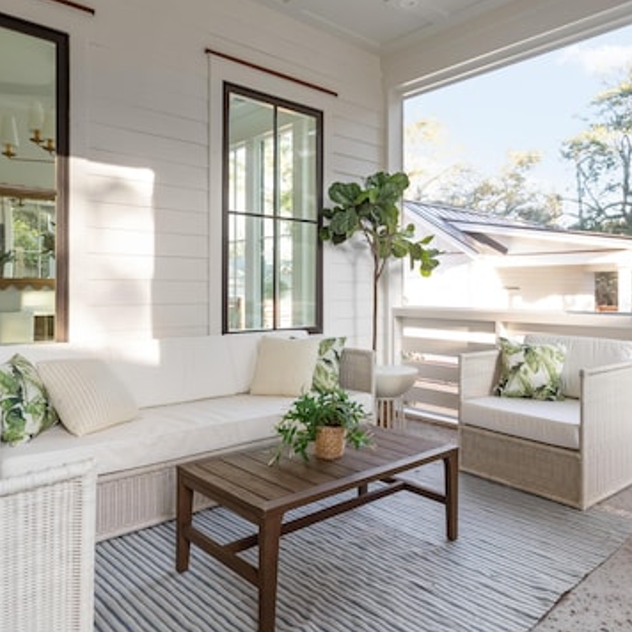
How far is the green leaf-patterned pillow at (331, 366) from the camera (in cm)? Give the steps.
Endpoints: (332, 337), (324, 389)
Real size ≈ 34.7 cm
Size in the image = √((332 − 324)² + (389 − 337)²) = 53 px
Focal length ≈ 560 px
Distance = focal length × real size / size in the image = 560 × 34.7 / 53 = 366.6 cm
